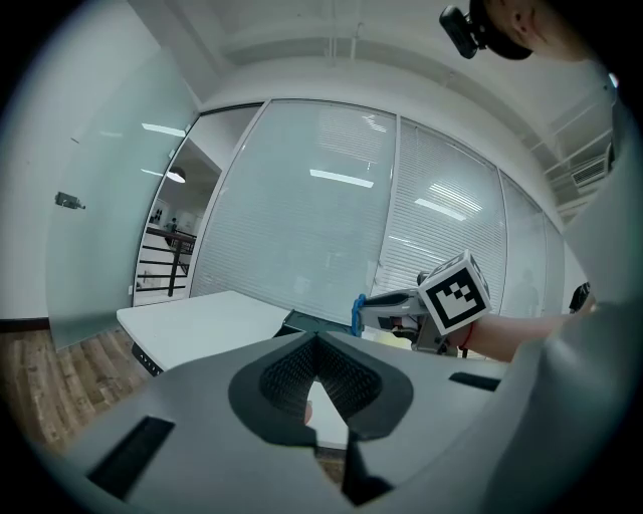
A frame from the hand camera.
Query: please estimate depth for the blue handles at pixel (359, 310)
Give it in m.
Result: Approximately 0.239 m.
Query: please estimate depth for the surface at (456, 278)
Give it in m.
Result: Approximately 0.129 m.
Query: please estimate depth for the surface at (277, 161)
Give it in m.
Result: Approximately 0.920 m.
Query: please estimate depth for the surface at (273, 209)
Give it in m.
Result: Approximately 0.886 m.
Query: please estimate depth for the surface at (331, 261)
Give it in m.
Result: Approximately 0.836 m.
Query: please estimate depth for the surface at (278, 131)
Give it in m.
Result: Approximately 0.952 m.
